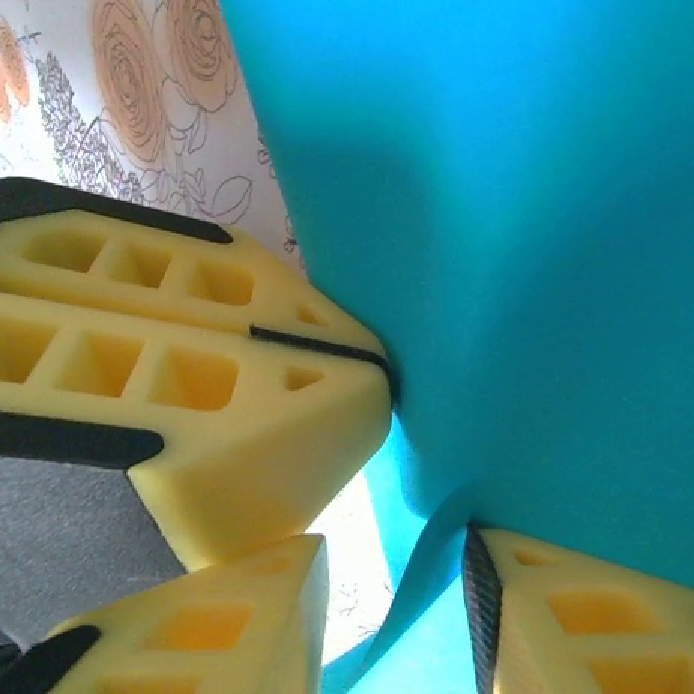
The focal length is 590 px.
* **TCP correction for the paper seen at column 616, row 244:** 2.1 centimetres right / 5.5 centimetres up
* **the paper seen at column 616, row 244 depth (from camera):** 5.9 centimetres
